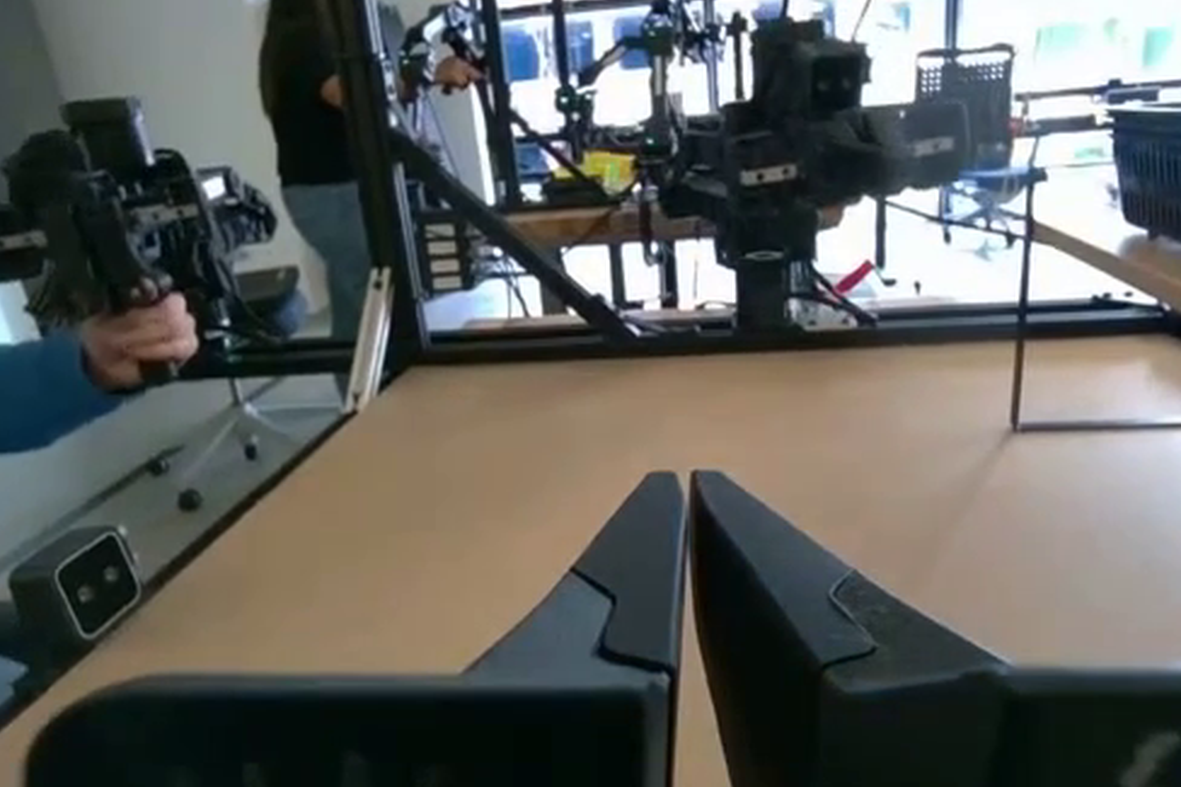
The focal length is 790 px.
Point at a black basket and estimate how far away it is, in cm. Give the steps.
Location: (1158, 163)
Edge pixels: (1155, 107), (1166, 234)
Size in the image = √((1166 − 1155)² + (234 − 107)²) = 127 px
Physical size ≈ 6.5 cm
Distance = focal length × physical size ÷ size in the image = 790 × 6.5 ÷ 127 = 40.4 cm
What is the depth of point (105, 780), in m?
0.034
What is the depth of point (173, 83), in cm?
305.7
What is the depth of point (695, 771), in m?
0.297
